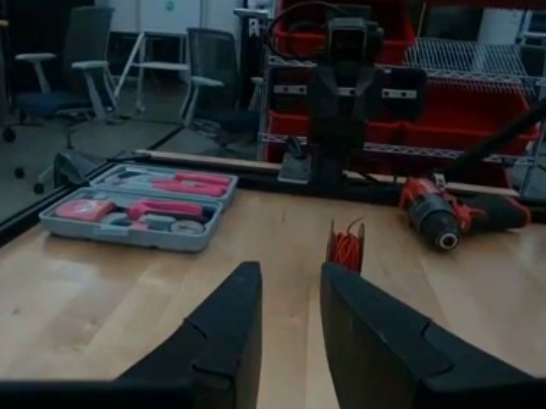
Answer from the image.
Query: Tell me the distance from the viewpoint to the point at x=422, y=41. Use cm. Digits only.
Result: 218
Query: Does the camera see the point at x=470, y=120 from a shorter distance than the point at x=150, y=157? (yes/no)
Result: no
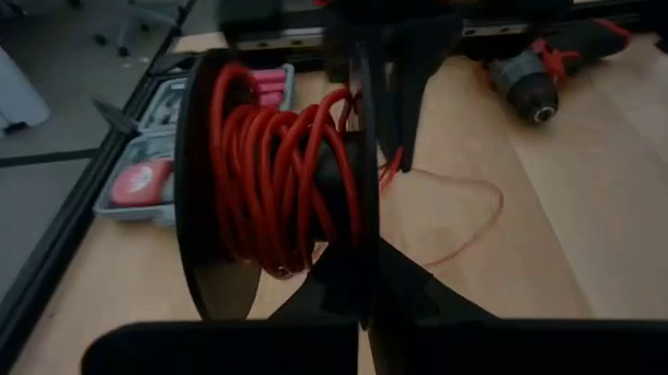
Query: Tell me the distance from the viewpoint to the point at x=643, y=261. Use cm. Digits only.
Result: 29
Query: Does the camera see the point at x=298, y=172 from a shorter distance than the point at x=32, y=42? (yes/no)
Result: yes
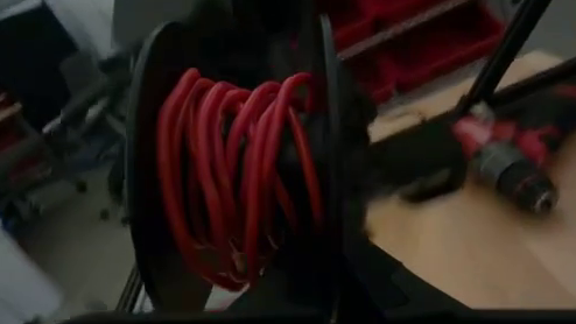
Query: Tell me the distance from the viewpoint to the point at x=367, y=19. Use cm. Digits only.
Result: 169
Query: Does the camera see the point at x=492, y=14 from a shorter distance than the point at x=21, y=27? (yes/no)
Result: yes
